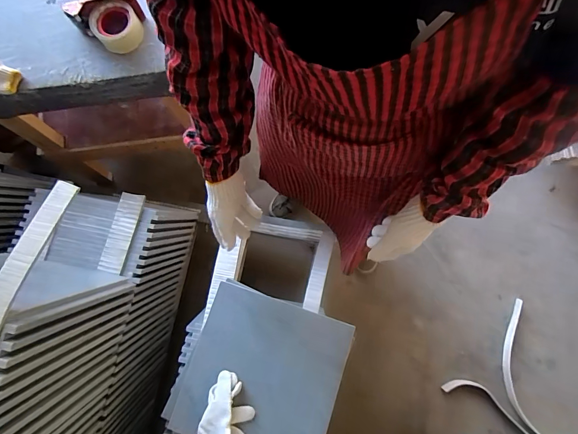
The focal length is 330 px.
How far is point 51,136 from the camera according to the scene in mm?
940

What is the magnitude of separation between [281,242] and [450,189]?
2.509 feet

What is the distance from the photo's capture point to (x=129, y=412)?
86.4 centimetres

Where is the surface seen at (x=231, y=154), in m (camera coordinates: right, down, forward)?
(-0.081, -0.089, 0.466)

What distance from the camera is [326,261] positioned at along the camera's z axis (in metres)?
0.810

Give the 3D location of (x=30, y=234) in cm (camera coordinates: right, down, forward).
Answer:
(-37.5, 2.5, 48.6)

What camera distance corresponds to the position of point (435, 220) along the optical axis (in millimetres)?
456

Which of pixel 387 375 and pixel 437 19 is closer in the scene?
pixel 437 19

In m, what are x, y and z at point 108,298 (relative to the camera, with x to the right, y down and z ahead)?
(-0.356, 0.160, 0.666)

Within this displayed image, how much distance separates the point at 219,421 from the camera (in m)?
0.652

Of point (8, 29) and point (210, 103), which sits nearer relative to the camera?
point (210, 103)

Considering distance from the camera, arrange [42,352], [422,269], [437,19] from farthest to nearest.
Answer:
[422,269]
[42,352]
[437,19]

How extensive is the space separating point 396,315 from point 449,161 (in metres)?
0.928

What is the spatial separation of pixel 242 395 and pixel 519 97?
0.686 meters

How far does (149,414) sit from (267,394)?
52.3 cm

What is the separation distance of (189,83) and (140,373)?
2.656 feet

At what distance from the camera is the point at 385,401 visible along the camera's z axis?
1134 millimetres

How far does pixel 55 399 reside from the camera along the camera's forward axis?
0.563m

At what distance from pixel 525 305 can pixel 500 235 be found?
0.251 m

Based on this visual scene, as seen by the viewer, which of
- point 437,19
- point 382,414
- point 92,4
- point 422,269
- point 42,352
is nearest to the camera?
point 437,19

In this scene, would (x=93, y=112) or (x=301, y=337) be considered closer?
(x=301, y=337)

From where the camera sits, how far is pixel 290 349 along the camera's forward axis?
73.3 cm

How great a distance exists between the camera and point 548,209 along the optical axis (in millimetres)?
1262
